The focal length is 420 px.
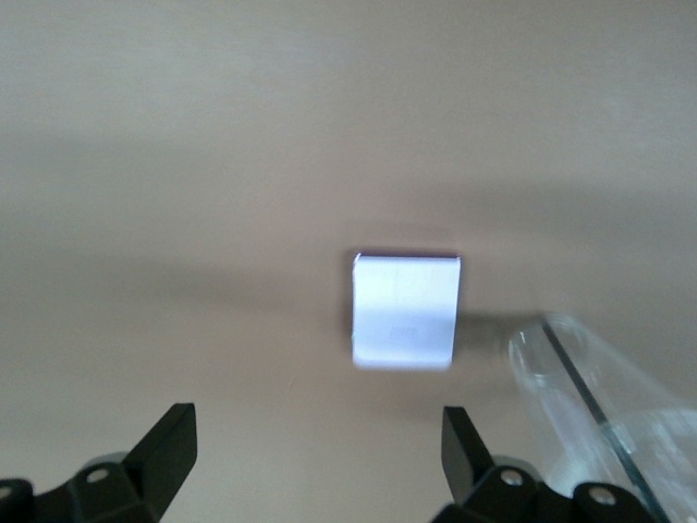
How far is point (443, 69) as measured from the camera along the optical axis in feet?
0.875

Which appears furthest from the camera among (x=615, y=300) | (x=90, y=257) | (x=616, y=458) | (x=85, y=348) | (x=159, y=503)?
(x=85, y=348)

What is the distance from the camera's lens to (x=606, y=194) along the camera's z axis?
0.927 feet

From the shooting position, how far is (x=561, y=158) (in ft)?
0.911

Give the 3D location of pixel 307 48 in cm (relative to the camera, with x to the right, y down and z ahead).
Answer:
(-2.8, -13.8, 26.9)

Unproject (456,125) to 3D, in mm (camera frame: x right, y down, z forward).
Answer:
(70, -90, 277)

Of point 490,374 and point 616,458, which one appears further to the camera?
point 490,374

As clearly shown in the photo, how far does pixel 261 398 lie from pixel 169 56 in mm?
267

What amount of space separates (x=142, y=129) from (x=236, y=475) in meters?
0.305

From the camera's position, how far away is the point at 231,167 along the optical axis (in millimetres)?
297

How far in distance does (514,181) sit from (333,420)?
23.7 cm

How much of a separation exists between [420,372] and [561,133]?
0.200m

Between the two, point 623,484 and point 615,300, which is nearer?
point 623,484

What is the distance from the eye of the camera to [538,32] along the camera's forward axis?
0.256 metres

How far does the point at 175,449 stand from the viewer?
0.133 metres

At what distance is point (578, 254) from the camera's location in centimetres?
29.7

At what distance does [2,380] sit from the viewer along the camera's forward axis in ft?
1.214

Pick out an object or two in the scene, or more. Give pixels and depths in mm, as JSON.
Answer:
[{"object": "phone", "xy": [405, 312], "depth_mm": 312}]
